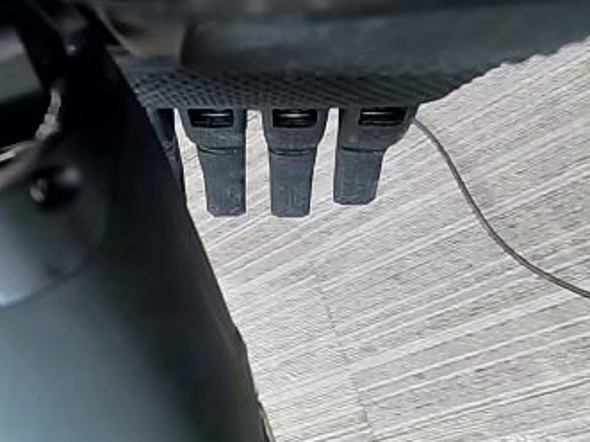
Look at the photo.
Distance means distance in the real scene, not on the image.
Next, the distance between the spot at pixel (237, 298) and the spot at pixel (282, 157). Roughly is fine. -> 656 mm.
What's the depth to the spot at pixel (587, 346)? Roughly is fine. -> 579 mm.
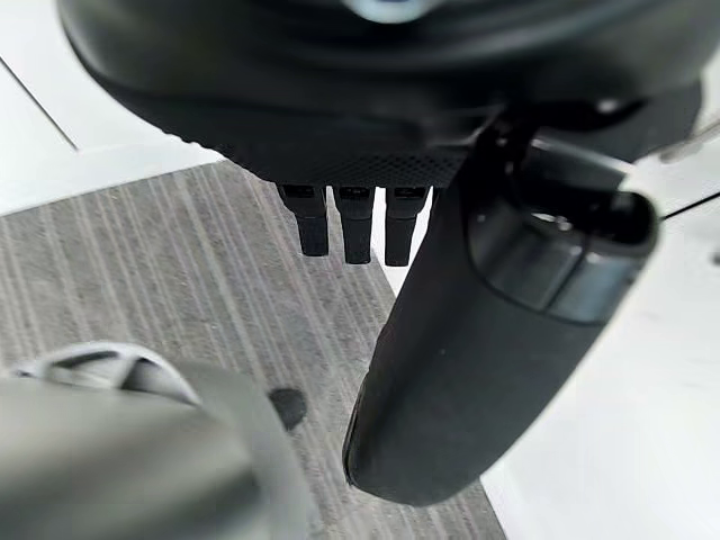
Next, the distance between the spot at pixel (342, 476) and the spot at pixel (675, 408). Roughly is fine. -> 469 mm.
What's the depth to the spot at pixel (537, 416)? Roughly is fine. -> 64 mm.
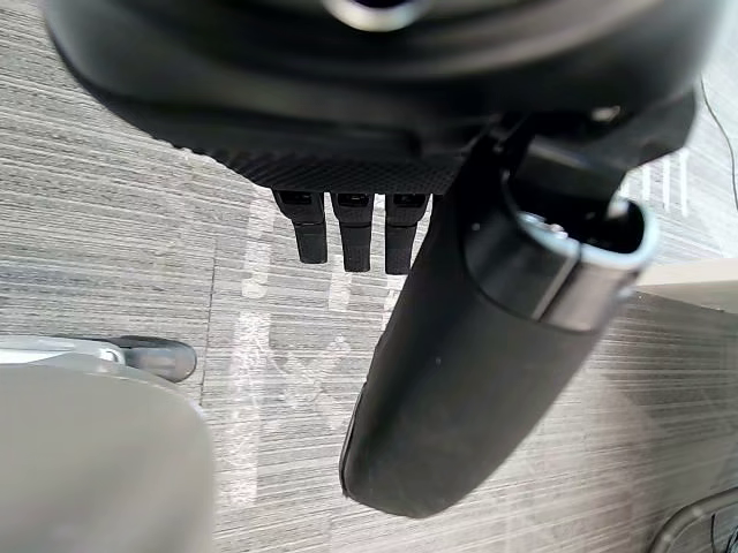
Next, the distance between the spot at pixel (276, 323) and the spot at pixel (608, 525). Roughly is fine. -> 1146 mm.
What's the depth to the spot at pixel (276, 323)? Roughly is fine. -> 613 mm.
